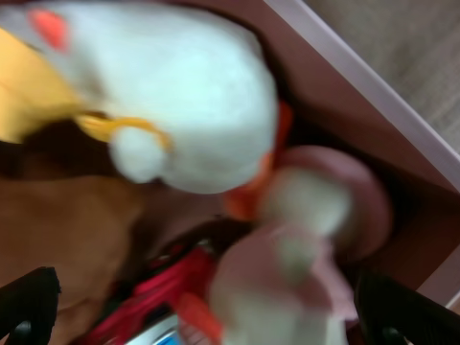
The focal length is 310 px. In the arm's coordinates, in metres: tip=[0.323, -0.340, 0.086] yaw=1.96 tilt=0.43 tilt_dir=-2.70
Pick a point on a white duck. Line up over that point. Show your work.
White duck: pixel (157, 61)
Spot straight below the gripper: (210, 225)
Offset right in the image ≈ -0.019 m
Offset up in the image ≈ 0.074 m
Image right, in the arm's axes = (cos(yaw), sin(yaw)) = (cos(1.96), sin(1.96)) = (-0.379, 0.925)
Image up, in the arm's axes = (-sin(yaw), cos(yaw)) = (-0.925, -0.379)
Move = offset right * image right + offset up * image up = -0.019 * (-0.379, 0.925) + 0.074 * (-0.925, -0.379) = (-0.061, -0.046) m
New position = tip + move = (0.323, -0.340) + (-0.061, -0.046) = (0.262, -0.386) m
Length of the move = sqrt((-0.061)^2 + (-0.046)^2) = 0.076 m
Lined up already (within 0.02 m)? 0.076 >= 0.02, so no
